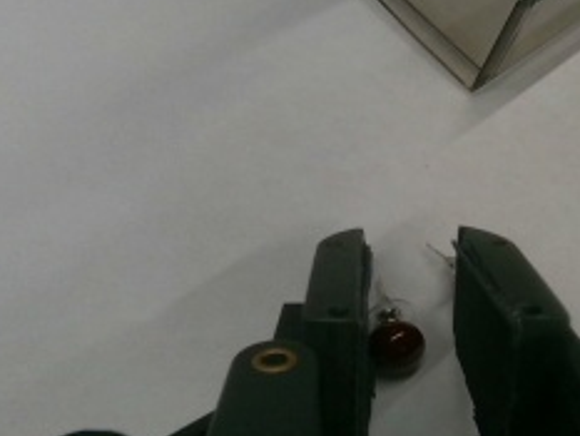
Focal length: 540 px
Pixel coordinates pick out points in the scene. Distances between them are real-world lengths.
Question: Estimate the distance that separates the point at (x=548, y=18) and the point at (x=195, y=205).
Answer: 3.9in

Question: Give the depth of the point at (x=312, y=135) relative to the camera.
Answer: 5.2in

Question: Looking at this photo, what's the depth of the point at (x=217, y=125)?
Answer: 5.3in

